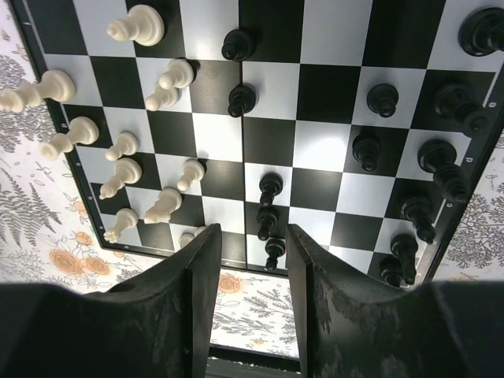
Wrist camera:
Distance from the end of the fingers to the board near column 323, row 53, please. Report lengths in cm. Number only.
9.9
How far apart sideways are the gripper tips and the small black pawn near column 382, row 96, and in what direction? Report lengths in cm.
6.6 to the right
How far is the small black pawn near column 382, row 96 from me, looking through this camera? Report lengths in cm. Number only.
15.4
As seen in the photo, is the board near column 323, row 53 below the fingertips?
no
